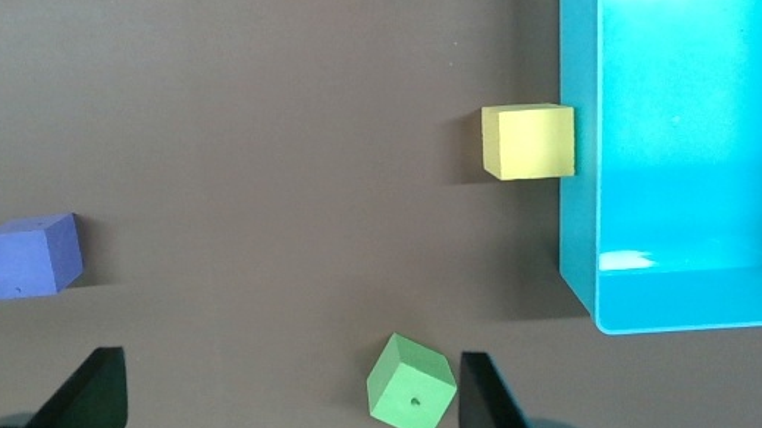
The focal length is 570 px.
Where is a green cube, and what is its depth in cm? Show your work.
Position in the image: (413, 386)
Endpoints: (372, 368), (448, 406)
Size in pixels = sqrt((448 - 372)^2 + (406 - 368)^2) = 85 px
Physical size: about 8.3 cm
Distance from the camera = focal length * physical size / size in pixels = 570 * 8.3 / 85 = 55.7 cm
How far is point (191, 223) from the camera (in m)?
0.554
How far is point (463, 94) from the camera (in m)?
0.535
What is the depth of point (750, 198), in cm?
55.0
